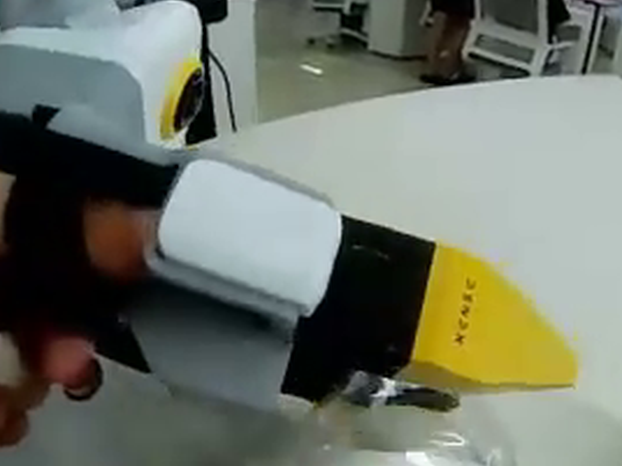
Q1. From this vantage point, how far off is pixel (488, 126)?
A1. Roughly 17.6 inches.

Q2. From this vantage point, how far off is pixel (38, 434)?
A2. Roughly 6.6 inches.

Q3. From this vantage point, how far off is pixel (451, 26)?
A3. Roughly 118.1 inches.

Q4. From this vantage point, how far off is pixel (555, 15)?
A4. Roughly 86.7 inches.

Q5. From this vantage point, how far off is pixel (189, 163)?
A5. Roughly 3.4 inches.

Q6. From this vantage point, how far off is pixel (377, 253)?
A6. Roughly 3.8 inches.

